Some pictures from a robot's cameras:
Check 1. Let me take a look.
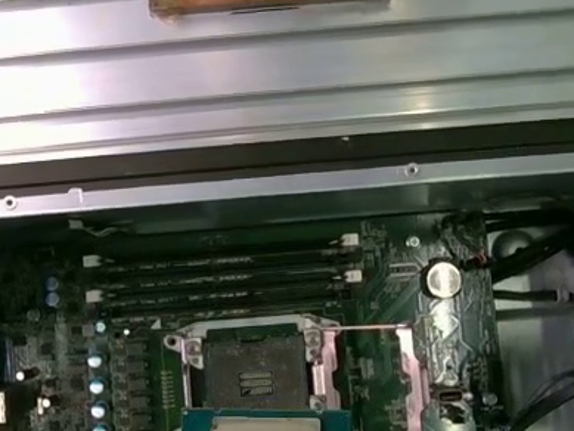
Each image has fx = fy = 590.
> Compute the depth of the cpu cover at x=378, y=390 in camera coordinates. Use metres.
Around 0.340 meters.
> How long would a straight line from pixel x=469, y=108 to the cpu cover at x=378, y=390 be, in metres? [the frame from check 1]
Around 0.185 meters.
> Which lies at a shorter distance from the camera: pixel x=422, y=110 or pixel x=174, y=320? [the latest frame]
Pixel x=174, y=320.
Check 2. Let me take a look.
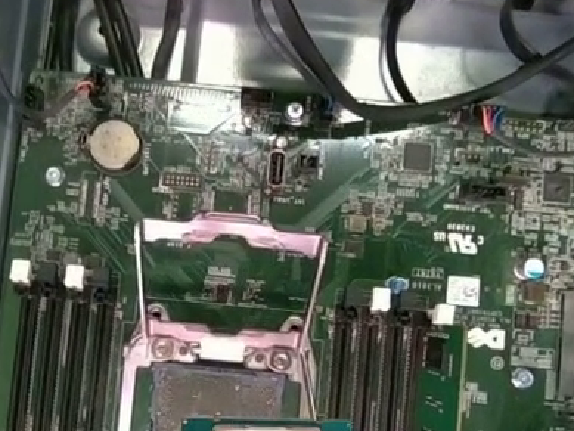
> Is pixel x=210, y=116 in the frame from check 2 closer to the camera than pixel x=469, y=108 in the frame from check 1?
Yes.
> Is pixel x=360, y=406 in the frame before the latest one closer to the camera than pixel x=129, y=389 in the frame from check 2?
No.
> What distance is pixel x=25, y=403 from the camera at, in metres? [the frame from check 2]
Around 0.214 meters.
